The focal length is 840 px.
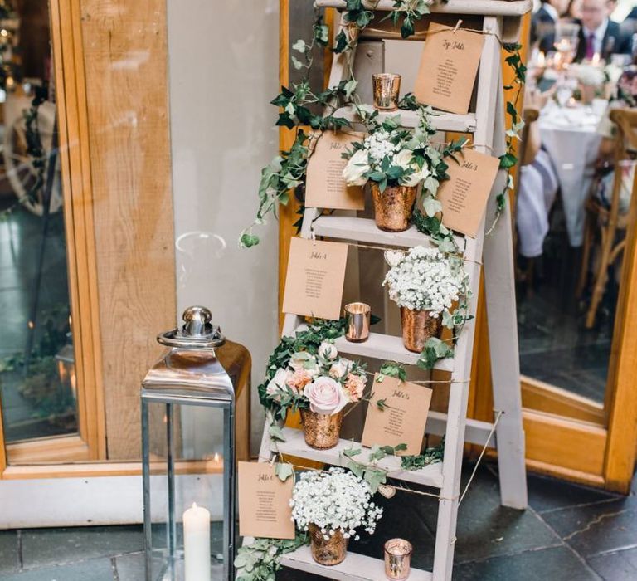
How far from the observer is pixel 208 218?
2.50 m

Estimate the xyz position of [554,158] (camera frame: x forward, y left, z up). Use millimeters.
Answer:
(3748, -1053, 590)

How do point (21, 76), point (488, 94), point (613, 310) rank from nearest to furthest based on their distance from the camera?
point (488, 94) < point (613, 310) < point (21, 76)

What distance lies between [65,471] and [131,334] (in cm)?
46

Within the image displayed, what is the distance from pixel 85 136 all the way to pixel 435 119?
1063 mm

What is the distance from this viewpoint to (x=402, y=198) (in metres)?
1.89

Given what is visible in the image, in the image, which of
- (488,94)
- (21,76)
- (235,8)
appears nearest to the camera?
(488,94)

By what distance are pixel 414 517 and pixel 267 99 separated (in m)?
1.37

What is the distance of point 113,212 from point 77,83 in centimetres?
37

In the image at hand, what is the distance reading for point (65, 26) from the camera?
231 cm

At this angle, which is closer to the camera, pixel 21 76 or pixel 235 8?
pixel 235 8

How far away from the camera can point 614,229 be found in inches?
144

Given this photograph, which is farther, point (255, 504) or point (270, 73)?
point (270, 73)

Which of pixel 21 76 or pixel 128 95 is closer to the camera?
pixel 128 95

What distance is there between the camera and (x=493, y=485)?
2875 millimetres

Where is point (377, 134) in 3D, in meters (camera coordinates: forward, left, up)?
(1.87, -0.13, 0.35)

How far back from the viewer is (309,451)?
6.47ft

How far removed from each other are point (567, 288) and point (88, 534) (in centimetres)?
243

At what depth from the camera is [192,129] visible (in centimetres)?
242

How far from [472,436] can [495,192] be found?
0.81 m

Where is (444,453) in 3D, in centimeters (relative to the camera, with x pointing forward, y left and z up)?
(194, -29, -38)

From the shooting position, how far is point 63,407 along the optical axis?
2705mm

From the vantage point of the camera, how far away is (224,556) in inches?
84.2
